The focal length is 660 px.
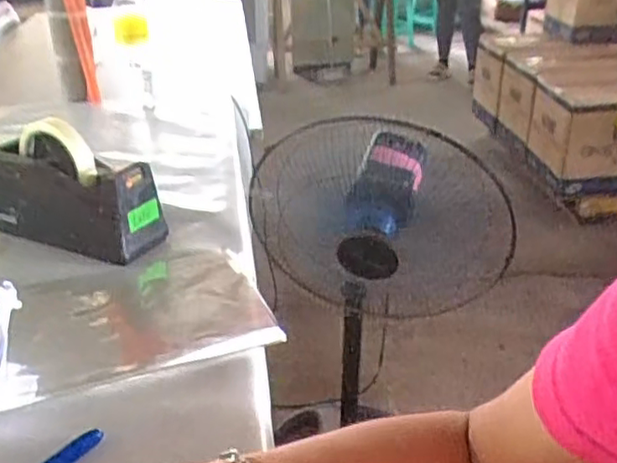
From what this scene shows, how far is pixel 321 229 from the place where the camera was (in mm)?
1027

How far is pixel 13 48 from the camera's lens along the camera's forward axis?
6.924 feet

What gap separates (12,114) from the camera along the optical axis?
43.20 inches

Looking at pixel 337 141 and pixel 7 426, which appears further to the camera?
pixel 337 141

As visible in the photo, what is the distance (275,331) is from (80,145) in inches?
11.60

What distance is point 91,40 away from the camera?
1105 mm

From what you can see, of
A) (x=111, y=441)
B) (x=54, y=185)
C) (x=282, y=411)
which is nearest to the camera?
(x=111, y=441)

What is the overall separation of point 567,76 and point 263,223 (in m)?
1.347

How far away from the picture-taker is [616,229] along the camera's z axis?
2.054m

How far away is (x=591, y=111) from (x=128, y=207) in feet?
5.328

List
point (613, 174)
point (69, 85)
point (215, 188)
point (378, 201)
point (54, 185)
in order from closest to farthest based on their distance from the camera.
point (54, 185) → point (215, 188) → point (378, 201) → point (69, 85) → point (613, 174)

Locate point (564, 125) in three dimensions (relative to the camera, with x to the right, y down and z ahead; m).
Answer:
(0.726, -0.301, 1.910)

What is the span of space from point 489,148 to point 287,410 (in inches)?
46.53

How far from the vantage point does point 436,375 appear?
65.46 inches

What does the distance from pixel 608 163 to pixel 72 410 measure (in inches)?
70.43

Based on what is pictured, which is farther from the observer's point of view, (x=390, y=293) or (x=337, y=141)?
(x=390, y=293)

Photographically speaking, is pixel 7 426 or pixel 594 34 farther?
pixel 594 34

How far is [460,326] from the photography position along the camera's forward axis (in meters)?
1.724

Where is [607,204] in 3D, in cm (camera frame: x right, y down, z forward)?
(88.8, -8.1, 201.0)

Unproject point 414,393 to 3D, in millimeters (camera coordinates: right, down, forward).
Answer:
(258, 396, 1623)

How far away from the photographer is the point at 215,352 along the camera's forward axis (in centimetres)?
51.8

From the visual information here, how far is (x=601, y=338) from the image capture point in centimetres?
28.0

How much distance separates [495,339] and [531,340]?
118 millimetres
